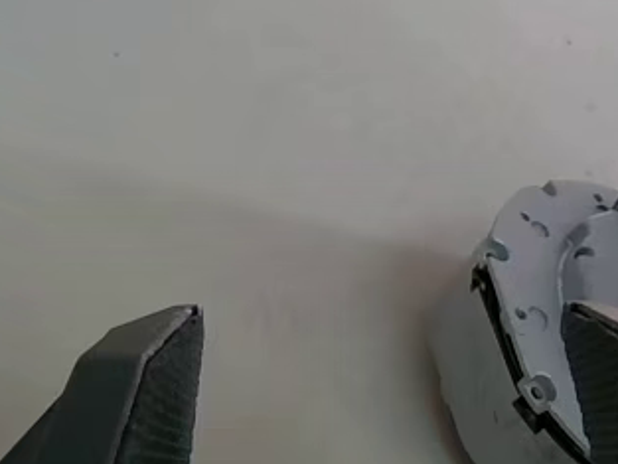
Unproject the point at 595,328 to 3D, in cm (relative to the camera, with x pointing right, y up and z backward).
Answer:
(3.5, -1.2, -9.4)

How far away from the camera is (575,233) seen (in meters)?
0.193

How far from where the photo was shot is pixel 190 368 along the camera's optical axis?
0.319 ft

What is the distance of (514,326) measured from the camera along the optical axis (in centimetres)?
15.9

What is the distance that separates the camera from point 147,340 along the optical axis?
0.271ft

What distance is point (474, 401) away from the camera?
166 mm

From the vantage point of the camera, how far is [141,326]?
0.088 m

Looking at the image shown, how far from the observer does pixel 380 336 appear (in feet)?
0.649

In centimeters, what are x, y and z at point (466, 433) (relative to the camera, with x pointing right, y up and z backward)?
(3.5, -4.4, -16.8)

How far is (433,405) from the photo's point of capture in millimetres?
188

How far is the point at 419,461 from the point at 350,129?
11.6 cm

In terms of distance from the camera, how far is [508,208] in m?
0.191

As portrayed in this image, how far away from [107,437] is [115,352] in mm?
13

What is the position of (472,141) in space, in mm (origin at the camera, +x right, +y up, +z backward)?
(58, 32, -275)
